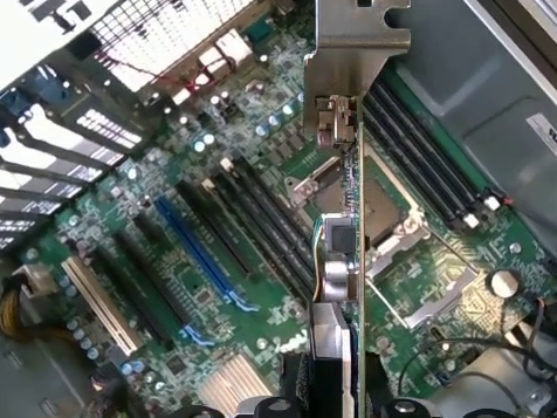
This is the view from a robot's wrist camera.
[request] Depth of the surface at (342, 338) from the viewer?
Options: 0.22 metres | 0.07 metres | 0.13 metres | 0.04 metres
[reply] 0.13 metres
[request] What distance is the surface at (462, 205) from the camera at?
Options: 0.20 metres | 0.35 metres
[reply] 0.35 metres
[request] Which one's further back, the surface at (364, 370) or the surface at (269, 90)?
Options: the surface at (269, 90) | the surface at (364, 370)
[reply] the surface at (269, 90)
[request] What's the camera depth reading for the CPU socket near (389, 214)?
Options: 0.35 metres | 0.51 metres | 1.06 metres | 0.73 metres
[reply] 0.35 metres
